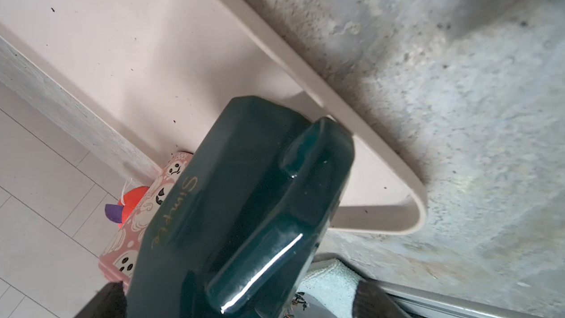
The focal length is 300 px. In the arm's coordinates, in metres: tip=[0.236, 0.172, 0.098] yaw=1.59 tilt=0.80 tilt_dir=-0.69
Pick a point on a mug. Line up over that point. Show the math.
Mug: pixel (232, 233)
Where the gripper would land: (267, 241)
Error right in the picture: about -0.014 m
Error up in the picture: about -0.021 m (measured parallel to the ground, though from here the point appears above the landing spot)
Picture right, in the arm's axes = (cos(yaw), sin(yaw)) = (cos(1.59), sin(1.59)) = (-0.019, 1.000)
Picture up, in the arm's axes = (-sin(yaw), cos(yaw)) = (-1.000, -0.019)
Move = error right * picture right + error up * picture up = -0.014 * (-0.019, 1.000) + (-0.021) * (-1.000, -0.019) = (0.021, -0.014) m
Target = tip + move = (0.236, 0.172) + (0.021, -0.014) = (0.257, 0.158) m
Distance to move = sqrt(0.021^2 + (-0.014)^2) = 0.025 m
Lined up already (within 0.02 m)? 0.025 >= 0.02, so no
